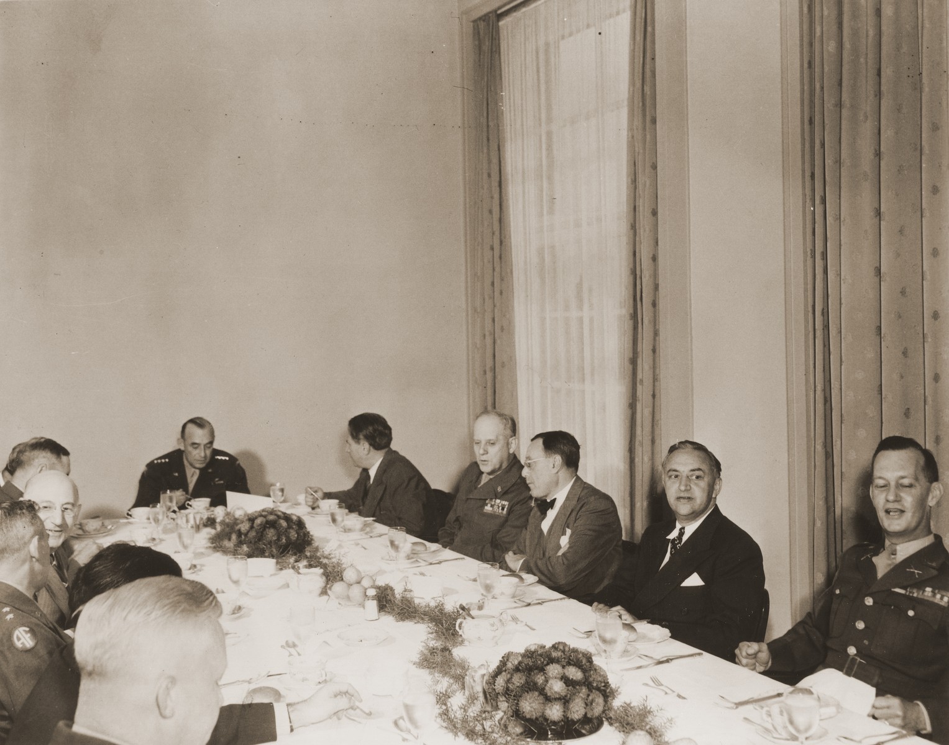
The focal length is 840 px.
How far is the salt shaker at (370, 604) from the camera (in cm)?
266.8
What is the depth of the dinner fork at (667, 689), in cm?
212.3
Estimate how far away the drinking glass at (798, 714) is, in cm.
176.3
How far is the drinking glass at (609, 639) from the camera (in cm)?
226.4
